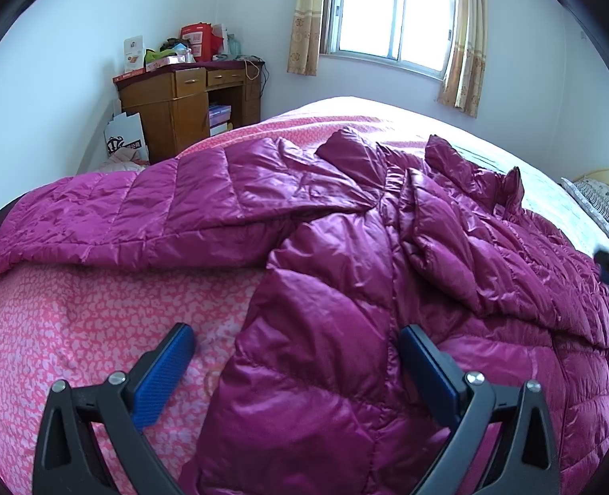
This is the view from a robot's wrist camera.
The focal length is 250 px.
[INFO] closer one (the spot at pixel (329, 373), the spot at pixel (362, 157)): The spot at pixel (329, 373).
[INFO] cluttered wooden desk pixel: (182, 100)
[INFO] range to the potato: No potato in this image.
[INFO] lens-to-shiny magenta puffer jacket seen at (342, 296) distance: 9 cm.
